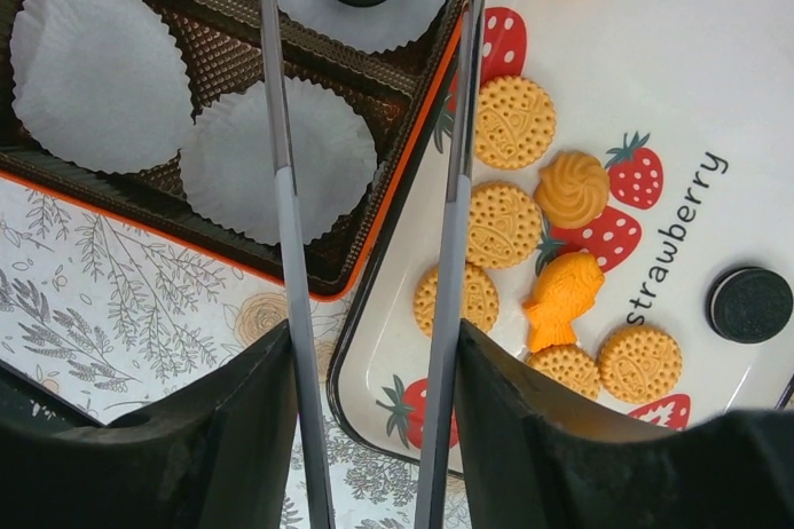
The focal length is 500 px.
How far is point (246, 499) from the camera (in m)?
0.089
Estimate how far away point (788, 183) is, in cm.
28.2
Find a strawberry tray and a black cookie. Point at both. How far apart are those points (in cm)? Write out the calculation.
Strawberry tray: at (689, 76), depth ≈ 26.8 cm
Black cookie: at (749, 295), depth ≈ 28.3 cm
Gap across the image ≈ 12.9 cm
Depth gap = 28.3 - 26.8 = 1.5 cm
Straight-line distance = sqrt(gap across the image^2 + depth gap^2) = sqrt(12.9^2 + 1.5^2) = 13.0 cm
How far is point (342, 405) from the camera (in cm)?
28.8
